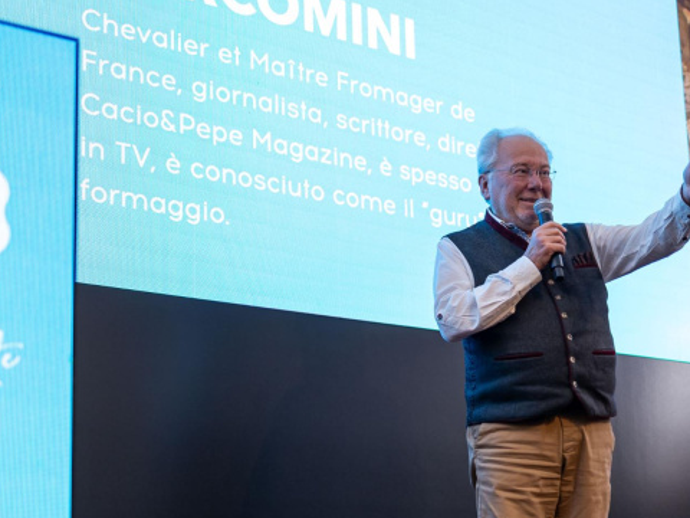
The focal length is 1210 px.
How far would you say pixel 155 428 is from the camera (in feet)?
8.98

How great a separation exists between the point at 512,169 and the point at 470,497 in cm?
100

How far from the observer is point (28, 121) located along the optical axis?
157 cm

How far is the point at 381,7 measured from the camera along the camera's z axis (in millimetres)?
3361

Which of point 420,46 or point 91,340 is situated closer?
point 91,340

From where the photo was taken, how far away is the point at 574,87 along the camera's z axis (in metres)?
3.69

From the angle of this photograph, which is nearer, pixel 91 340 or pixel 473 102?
pixel 91 340

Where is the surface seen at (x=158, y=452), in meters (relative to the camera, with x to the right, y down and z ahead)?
(-0.42, 0.44, 2.72)

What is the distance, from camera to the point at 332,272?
3071mm

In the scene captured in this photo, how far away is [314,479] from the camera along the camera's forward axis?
2.89 metres

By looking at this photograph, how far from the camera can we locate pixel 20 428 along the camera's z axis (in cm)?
147

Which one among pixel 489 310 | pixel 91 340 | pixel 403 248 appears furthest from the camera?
pixel 403 248

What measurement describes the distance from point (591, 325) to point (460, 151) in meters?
1.07

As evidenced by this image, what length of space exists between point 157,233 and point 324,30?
30.0 inches

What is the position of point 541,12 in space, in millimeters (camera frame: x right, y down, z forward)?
(601, -751, 3719)

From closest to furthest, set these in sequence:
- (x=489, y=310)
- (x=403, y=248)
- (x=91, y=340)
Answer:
(x=489, y=310), (x=91, y=340), (x=403, y=248)

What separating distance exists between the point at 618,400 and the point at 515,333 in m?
1.20

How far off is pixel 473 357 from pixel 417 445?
720 millimetres

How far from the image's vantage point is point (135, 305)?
2773 millimetres

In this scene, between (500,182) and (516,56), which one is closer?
(500,182)

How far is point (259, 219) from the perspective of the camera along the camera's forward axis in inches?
118

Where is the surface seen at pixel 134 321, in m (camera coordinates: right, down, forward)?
(-0.48, 0.14, 2.77)

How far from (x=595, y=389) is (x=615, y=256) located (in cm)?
36
